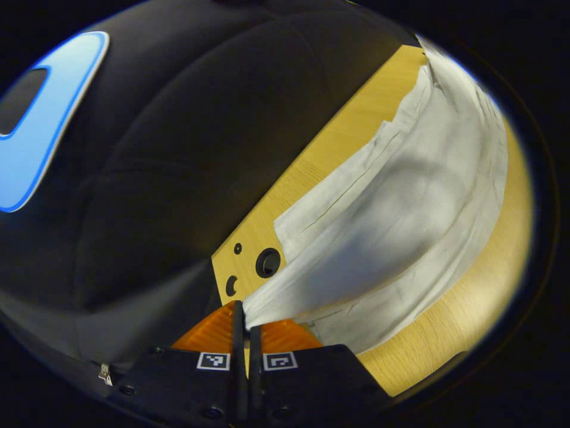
The scene depth at the spot at pixel <233, 84> is 6.2 in.
The distance between the lens and the spot at pixel <217, 335> is 3.1 in.
From the lens, the spot at pixel <155, 99> is about 4.7 in away.
